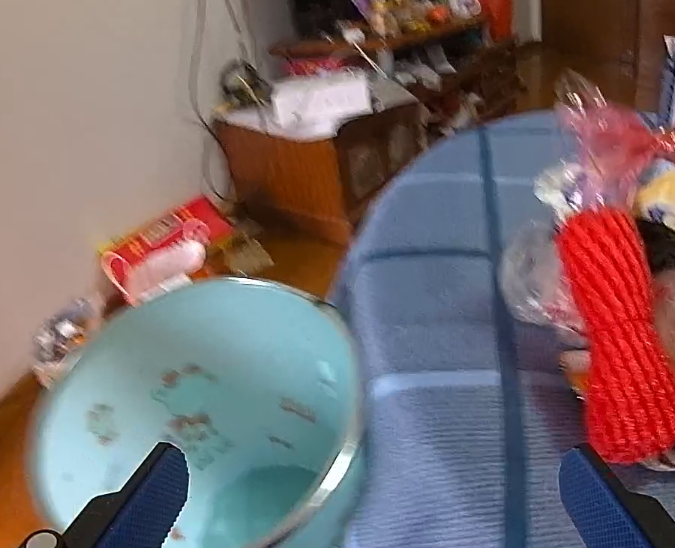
How far does the point at (650, 71) lie from the point of view of this shot? 2.56 m.
How far does the point at (1, 134) lie from the point of view of this shot? 0.91 m.
How far does the point at (272, 153) lie from the point of view of this shot? 1.32 m.
How far does the point at (254, 271) lie from the point of view of this shot? 1.36 m.
